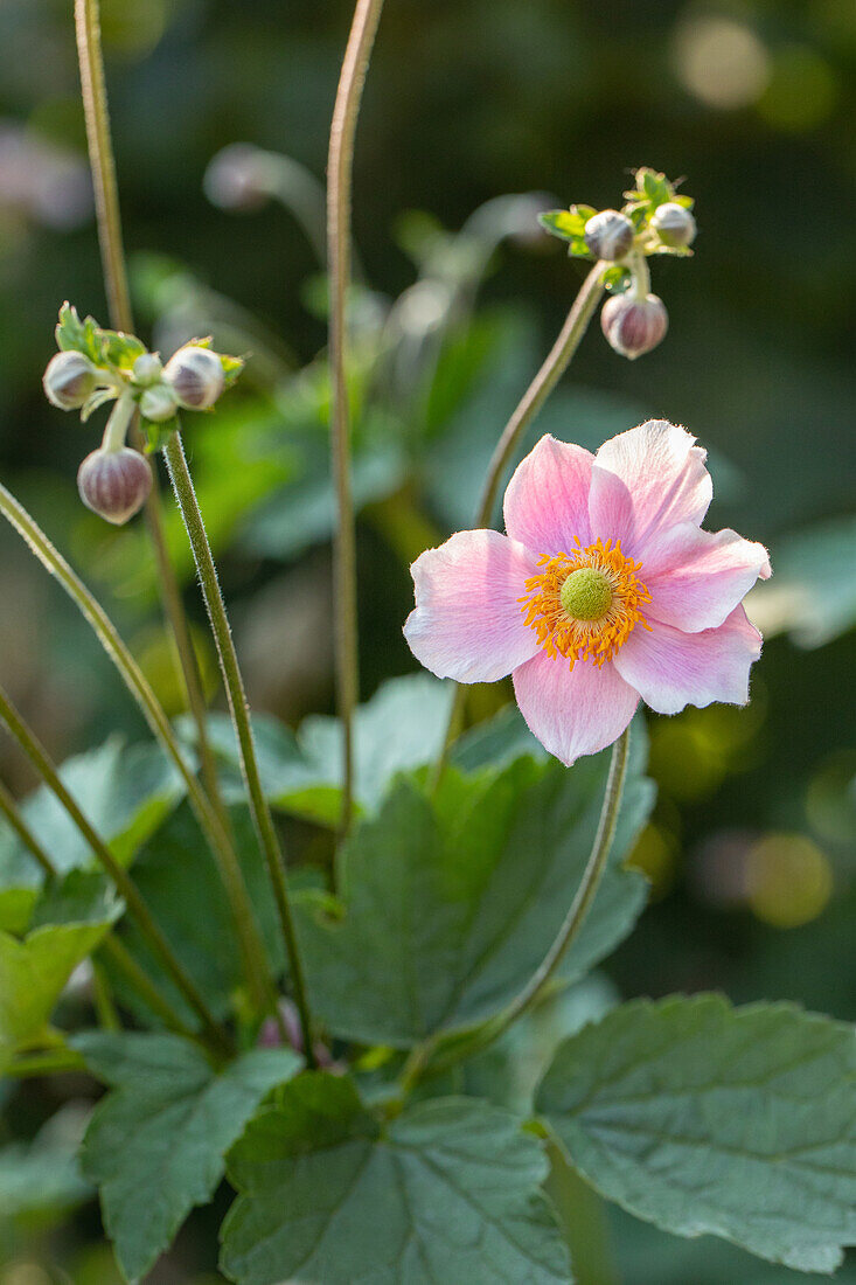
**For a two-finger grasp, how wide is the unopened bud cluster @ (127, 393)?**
2.7 cm

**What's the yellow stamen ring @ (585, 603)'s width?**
2.0 cm

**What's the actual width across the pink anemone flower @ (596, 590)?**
5.8 cm

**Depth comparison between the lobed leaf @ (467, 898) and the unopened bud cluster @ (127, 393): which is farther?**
The lobed leaf

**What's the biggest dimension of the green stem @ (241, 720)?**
10.0 cm

